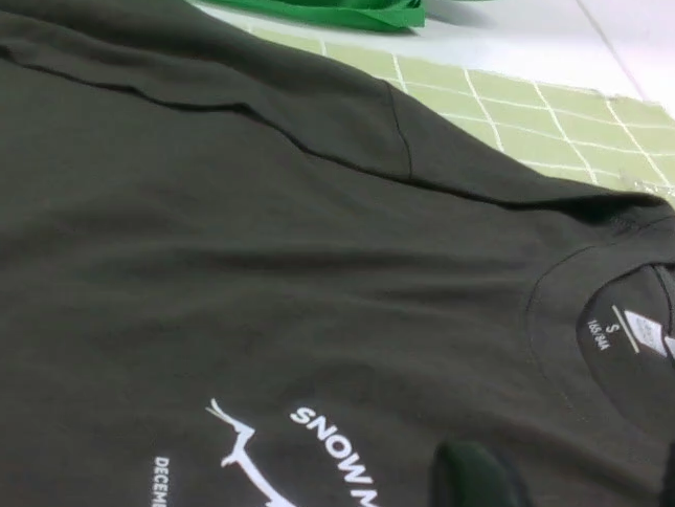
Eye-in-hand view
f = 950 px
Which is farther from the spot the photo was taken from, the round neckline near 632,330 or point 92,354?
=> The round neckline near 632,330.
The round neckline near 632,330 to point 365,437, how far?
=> 15.9 centimeters.
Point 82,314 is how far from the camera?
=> 34.5 centimeters.
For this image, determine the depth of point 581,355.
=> 41.0 centimeters.
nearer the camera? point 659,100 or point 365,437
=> Point 365,437.
